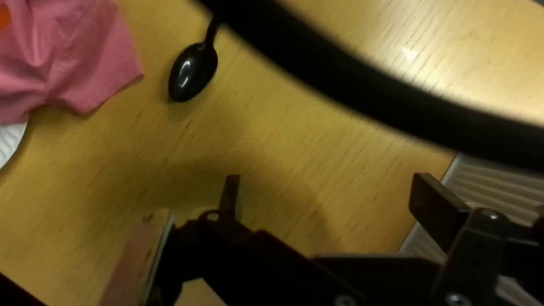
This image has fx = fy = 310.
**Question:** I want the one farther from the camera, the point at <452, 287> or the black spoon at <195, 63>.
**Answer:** Looks like the black spoon at <195, 63>.

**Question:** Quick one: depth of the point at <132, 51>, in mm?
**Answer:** That's 282 mm.

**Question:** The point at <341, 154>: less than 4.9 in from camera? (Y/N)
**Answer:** N.

